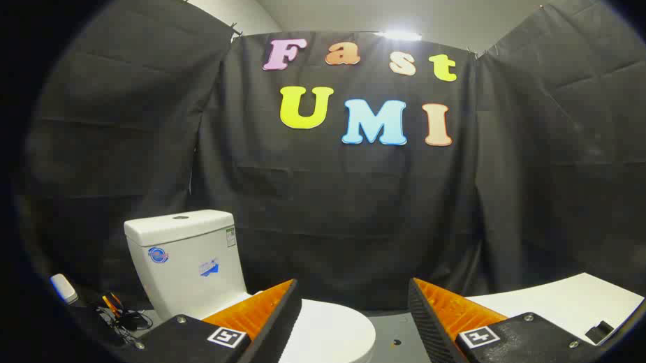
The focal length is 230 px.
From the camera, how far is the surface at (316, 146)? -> 1.245 m
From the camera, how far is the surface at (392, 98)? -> 1.225 m
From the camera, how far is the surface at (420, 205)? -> 1.114 m
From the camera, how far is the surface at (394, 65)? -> 1.264 m
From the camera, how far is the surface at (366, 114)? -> 1.235 m
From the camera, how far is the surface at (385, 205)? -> 1.140 m
